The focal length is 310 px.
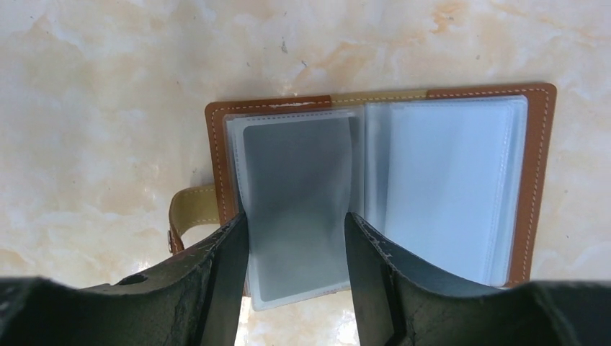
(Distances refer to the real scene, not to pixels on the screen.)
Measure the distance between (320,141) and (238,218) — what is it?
0.049 m

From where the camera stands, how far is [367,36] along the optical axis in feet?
0.454

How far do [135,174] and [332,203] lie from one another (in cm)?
10.3

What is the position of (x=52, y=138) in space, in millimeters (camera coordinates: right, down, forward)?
(-130, -19, 158)

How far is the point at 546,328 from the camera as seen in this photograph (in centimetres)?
3.2

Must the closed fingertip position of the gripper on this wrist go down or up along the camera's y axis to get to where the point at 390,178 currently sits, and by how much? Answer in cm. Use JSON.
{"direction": "up", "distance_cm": 1.9}

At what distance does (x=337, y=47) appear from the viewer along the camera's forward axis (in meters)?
0.140

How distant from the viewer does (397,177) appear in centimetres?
14.6

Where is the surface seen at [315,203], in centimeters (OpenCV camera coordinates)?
(0.5, 1.4, 14.8)

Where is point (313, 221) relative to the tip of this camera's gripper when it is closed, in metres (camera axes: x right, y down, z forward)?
(0.007, 0.002, 0.002)

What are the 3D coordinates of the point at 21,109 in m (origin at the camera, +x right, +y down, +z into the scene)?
(-0.143, -0.033, 0.155)

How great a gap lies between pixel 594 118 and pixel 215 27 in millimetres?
181

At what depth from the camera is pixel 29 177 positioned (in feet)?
0.542

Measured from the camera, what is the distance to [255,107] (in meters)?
0.146

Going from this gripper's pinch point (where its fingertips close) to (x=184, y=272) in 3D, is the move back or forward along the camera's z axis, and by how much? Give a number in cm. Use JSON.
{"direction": "back", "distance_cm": 7.2}

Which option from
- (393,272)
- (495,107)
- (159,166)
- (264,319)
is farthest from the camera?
(264,319)

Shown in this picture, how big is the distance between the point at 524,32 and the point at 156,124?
0.175m

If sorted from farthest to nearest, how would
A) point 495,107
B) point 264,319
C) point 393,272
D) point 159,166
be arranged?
point 264,319 > point 159,166 > point 495,107 > point 393,272

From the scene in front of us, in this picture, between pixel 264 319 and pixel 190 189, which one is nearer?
pixel 190 189

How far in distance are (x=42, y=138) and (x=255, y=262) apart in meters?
0.127

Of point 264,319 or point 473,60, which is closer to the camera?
point 473,60

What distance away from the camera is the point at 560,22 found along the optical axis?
13.3cm

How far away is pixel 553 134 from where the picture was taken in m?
0.146

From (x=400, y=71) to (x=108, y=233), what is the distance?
17.6 cm

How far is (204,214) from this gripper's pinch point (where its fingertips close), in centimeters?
5.0

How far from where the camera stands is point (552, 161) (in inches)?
5.91

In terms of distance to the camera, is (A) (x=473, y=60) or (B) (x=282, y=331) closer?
(A) (x=473, y=60)
